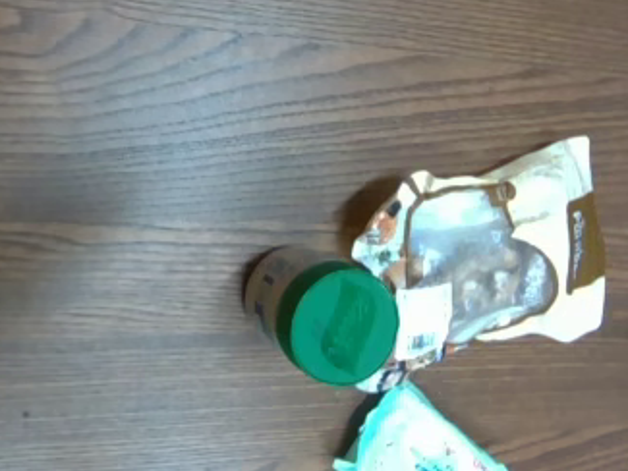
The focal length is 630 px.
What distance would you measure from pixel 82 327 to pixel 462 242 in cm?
25.5

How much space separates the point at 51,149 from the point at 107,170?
0.034 meters

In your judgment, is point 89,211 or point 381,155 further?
point 381,155

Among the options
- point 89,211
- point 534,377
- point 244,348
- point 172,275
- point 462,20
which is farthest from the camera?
point 534,377

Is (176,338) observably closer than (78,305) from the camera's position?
No

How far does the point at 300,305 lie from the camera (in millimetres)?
337

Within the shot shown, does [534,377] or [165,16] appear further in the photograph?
[534,377]

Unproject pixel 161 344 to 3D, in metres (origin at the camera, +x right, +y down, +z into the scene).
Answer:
(-0.097, 0.069, 0.392)

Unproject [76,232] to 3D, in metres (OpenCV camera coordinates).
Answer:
(-0.142, -0.002, 0.362)

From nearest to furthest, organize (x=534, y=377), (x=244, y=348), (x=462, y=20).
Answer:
(x=244, y=348)
(x=462, y=20)
(x=534, y=377)

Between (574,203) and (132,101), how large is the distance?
0.330 meters

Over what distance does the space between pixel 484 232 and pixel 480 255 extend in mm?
16

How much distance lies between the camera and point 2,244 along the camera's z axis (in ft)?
1.136

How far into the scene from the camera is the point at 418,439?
1.492 ft

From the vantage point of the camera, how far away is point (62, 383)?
0.371m

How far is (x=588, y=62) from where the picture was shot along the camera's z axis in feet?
1.634

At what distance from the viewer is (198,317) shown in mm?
399

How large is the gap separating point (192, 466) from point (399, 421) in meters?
0.144

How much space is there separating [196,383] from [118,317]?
0.222 ft

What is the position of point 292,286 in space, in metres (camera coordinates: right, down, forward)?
(-0.013, 0.028, 0.347)

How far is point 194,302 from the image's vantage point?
0.397 metres

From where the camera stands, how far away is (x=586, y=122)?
504 millimetres

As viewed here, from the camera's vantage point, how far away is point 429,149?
1.481 feet
